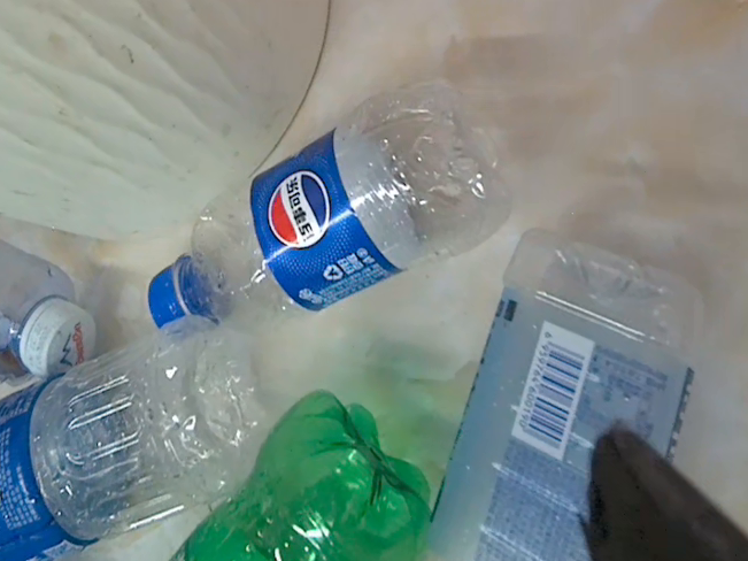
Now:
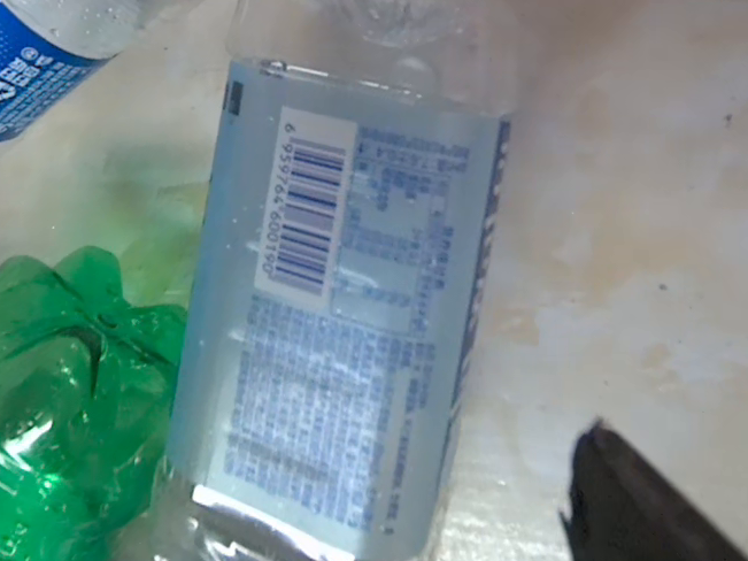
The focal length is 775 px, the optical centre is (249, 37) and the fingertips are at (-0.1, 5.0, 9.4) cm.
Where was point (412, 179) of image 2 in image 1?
[628, 386]
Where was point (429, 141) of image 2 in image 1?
[641, 364]
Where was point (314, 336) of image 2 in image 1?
[550, 476]
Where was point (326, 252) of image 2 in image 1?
[565, 421]
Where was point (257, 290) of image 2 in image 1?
[514, 437]
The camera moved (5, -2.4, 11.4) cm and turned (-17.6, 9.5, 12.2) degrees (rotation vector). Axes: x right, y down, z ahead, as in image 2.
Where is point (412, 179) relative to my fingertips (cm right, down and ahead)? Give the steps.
Same point in image 1: (628, 386)
Lens distortion: small, but non-square pixels can throw off triangulation
Depth by eye: about 13.8 cm
Right of the camera = (x - centre x) * depth / focal length = (412 - 249) * 13.8 / 775 = 2.9 cm
Down from the camera = (y - centre y) * depth / focal length = (179 - 37) * 13.8 / 775 = 2.5 cm
Offset = (right, down, depth) - fingertips = (2.9, 2.5, 13.8) - (-0.1, 5.0, 9.4) = (3.0, -2.5, 4.4) cm
Between the fingers? no
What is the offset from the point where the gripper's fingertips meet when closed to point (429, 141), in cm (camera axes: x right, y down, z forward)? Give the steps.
Same point in image 1: (641, 364)
Lens distortion: small, but non-square pixels can throw off triangulation
Depth by eye: about 13.9 cm
Right of the camera = (x - centre x) * depth / focal length = (429 - 249) * 13.9 / 775 = 3.2 cm
Down from the camera = (y - centre y) * depth / focal length = (141 - 37) * 13.9 / 775 = 1.9 cm
Offset = (right, down, depth) - fingertips = (3.2, 1.9, 13.9) - (-0.1, 5.0, 9.4) = (3.3, -3.1, 4.5) cm
Between the fingers? no
